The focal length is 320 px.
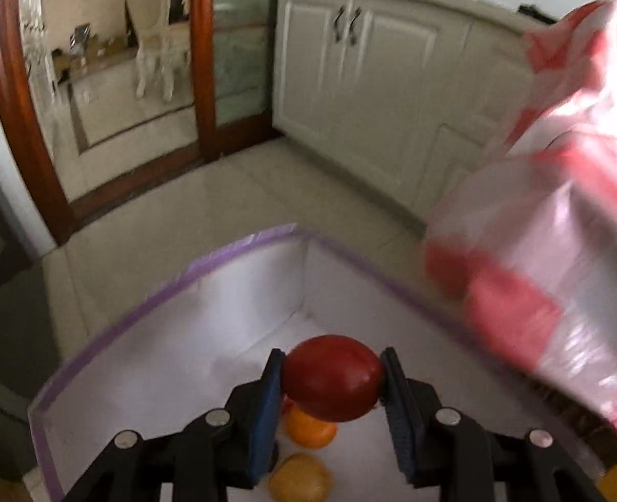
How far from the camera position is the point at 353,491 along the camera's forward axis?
0.640ft

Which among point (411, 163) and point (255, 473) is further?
point (411, 163)

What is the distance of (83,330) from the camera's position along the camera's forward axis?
760 millimetres

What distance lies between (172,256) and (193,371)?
799mm

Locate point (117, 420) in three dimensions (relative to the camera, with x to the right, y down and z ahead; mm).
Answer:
(-162, 133, 198)

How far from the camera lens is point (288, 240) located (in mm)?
236

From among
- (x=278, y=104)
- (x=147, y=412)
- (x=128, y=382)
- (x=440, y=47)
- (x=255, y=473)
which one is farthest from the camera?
(x=278, y=104)

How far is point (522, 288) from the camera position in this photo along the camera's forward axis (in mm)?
114

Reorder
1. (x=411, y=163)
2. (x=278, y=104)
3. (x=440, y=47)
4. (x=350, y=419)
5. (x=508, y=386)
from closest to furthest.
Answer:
(x=350, y=419) < (x=508, y=386) < (x=440, y=47) < (x=411, y=163) < (x=278, y=104)

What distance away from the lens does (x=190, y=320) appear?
8.62 inches

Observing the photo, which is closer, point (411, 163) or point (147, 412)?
point (147, 412)

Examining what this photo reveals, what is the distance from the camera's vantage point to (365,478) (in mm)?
203

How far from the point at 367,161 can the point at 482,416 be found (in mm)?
972

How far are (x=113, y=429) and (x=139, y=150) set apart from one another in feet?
5.107

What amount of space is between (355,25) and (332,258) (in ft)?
2.948

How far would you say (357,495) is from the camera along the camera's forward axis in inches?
7.59

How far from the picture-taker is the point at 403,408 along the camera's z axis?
7.8 cm

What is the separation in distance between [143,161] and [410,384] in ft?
5.126

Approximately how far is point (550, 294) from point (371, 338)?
0.519 feet

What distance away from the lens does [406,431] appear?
0.070 meters

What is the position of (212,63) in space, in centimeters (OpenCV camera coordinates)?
(-41.5, -79.0, 112.2)

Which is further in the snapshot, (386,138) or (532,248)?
(386,138)

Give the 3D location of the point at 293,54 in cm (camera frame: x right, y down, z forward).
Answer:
(-7.5, -76.1, 105.1)
